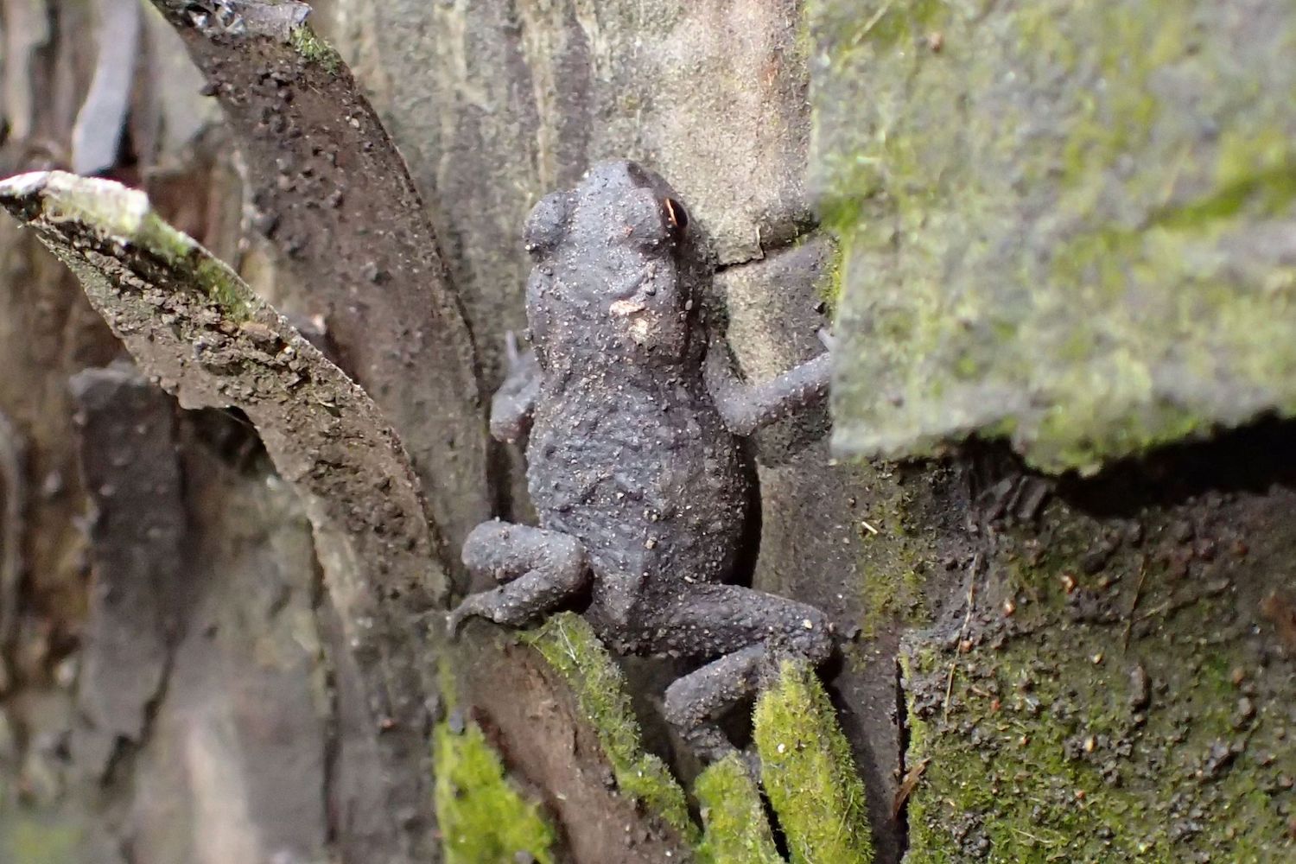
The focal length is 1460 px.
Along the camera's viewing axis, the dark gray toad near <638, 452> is 69 mm out.
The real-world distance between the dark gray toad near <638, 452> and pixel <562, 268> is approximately 10 mm.
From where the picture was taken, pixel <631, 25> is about 70 mm away.
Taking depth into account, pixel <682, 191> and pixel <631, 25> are 8 mm apart.
